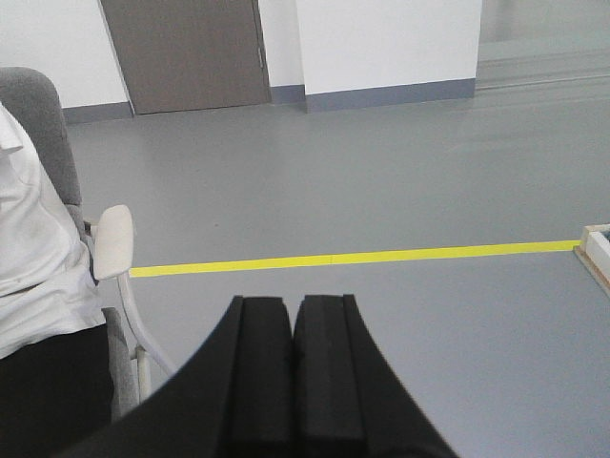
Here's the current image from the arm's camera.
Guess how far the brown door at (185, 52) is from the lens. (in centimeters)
293.4 centimeters
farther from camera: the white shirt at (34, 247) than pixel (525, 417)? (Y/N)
N
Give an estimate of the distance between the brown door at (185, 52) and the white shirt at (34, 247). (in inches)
98.4 inches
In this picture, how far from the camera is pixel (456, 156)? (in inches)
83.1 inches
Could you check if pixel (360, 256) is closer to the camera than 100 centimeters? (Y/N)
N
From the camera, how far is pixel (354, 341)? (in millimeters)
101 millimeters
